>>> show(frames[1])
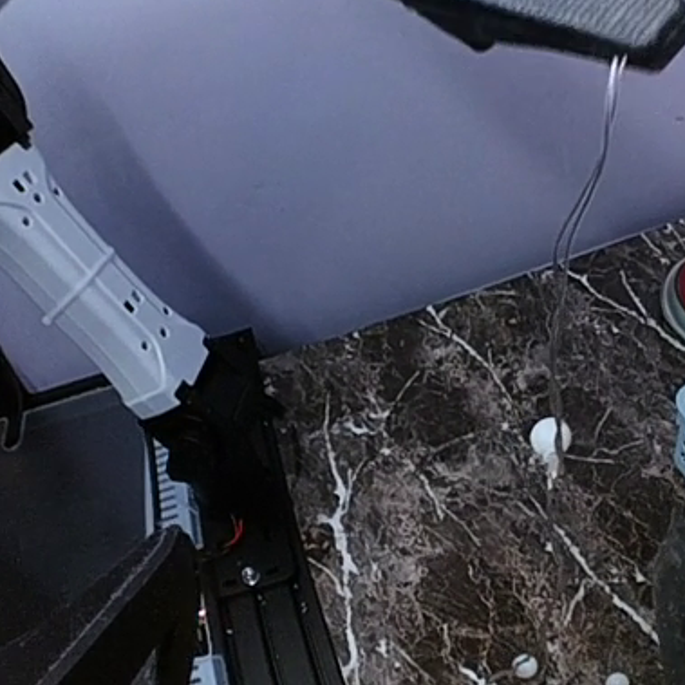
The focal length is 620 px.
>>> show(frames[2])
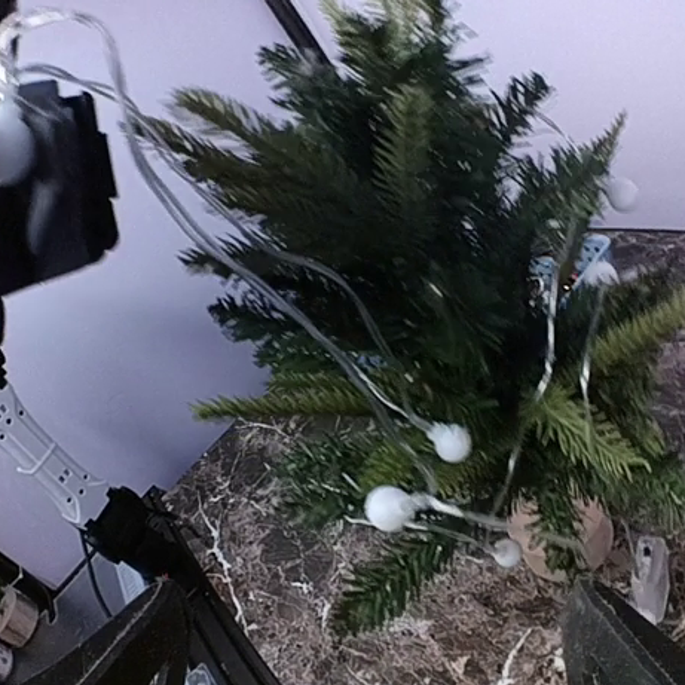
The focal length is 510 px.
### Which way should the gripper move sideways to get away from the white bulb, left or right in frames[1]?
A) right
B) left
B

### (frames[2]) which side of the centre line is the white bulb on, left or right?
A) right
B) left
A

